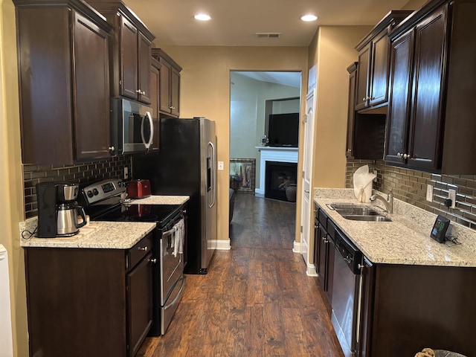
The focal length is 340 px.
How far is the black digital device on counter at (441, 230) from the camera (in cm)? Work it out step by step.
Endpoints: (445, 217), (436, 241)
Actual size ≈ 16.0 cm
Apparent size = √((445 - 436)² + (241 - 217)²) = 26 px
Distance = focal length · actual size / apparent size = 340 · 16.0 / 26 = 209.2 cm
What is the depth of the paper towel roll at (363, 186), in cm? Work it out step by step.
Endpoints: (367, 164), (358, 202)
Actual size ≈ 38.6 cm
Apparent size = √((367 - 358)² + (202 - 164)²) = 39 px
Distance = focal length · actual size / apparent size = 340 · 38.6 / 39 = 336.5 cm
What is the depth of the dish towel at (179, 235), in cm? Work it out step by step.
Endpoints: (180, 219), (179, 254)
Actual size ≈ 30.0 cm
Apparent size = √((180 - 179)² + (254 - 219)²) = 35 px
Distance = focal length · actual size / apparent size = 340 · 30.0 / 35 = 291.4 cm
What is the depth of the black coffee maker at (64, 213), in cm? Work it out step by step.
Endpoints: (61, 182), (61, 236)
Actual size ≈ 32.3 cm
Apparent size = 236 - 182 = 54 px
Distance = focal length · actual size / apparent size = 340 · 32.3 / 54 = 203.4 cm
